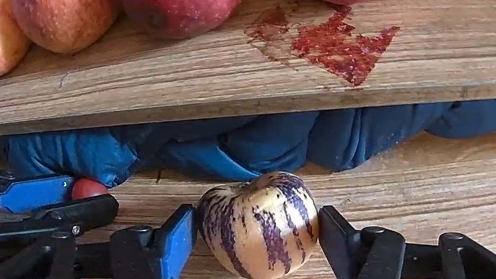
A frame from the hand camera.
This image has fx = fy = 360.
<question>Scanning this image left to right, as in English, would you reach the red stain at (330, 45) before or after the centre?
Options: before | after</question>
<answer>after</answer>
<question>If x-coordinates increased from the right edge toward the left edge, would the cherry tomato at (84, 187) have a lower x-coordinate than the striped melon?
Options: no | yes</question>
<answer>no</answer>
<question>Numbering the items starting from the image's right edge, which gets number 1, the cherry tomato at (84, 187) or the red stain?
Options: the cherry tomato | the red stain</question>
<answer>the red stain</answer>
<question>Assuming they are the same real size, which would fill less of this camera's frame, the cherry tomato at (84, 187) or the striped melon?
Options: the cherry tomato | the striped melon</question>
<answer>the cherry tomato</answer>
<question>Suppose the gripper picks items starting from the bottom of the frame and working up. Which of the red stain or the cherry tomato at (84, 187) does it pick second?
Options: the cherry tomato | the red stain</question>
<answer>the red stain</answer>
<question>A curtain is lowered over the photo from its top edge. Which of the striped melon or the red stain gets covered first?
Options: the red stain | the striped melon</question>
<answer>the red stain</answer>
